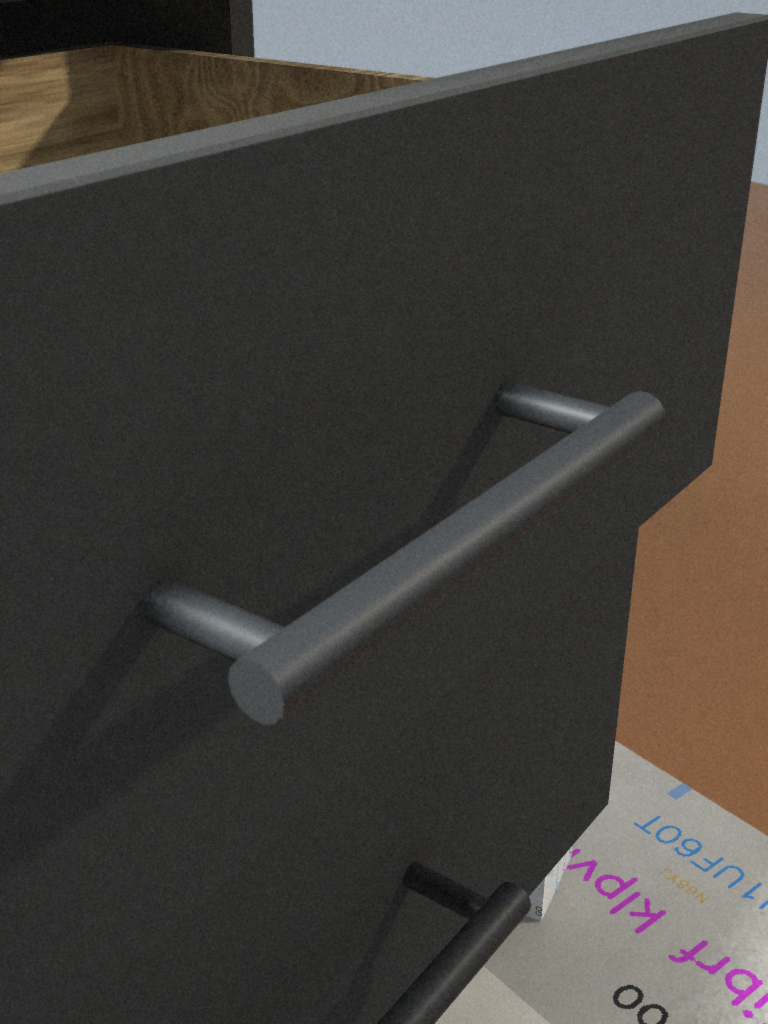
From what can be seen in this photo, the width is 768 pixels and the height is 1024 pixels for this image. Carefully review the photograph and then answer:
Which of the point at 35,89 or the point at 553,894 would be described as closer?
the point at 35,89

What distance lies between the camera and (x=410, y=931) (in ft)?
1.26

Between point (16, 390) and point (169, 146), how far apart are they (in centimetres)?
4.6

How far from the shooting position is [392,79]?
0.43 meters

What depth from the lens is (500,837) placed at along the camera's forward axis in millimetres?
422

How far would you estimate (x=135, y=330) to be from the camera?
186 mm

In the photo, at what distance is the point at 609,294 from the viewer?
0.32 m

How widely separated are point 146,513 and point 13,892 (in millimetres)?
64

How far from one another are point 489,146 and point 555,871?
51.9 centimetres

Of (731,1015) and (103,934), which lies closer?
(103,934)

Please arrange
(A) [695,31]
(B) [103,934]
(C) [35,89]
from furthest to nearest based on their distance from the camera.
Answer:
(C) [35,89]
(A) [695,31]
(B) [103,934]

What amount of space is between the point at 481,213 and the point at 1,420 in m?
0.12

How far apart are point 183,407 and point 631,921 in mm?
563

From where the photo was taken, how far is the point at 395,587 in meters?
0.20

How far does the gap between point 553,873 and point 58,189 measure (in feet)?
1.92

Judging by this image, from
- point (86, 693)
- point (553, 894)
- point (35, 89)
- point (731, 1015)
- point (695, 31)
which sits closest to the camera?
point (86, 693)

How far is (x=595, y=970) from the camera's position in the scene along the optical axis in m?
0.65

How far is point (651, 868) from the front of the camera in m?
0.72

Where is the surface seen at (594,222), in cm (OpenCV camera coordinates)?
(5.0, -6.9, 29.9)

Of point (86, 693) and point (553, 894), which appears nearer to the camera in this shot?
point (86, 693)

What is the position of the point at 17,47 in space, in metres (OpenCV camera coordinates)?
(-0.163, -0.206, 0.555)

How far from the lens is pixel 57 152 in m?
0.49

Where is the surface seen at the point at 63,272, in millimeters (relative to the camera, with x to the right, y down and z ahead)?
(-44, -33, 172)
